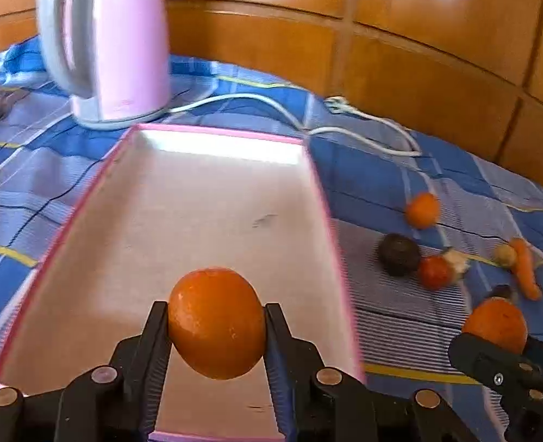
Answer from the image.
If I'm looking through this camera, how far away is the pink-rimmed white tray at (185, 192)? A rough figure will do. Roughly 29 cm.
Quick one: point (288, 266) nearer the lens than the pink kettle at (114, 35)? Yes.
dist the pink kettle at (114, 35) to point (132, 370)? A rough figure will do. Roughly 37 cm.
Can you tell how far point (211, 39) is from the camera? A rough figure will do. Roughly 51 cm.
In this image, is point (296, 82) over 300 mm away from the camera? Yes.
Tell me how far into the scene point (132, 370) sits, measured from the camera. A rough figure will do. Roughly 7 cm.
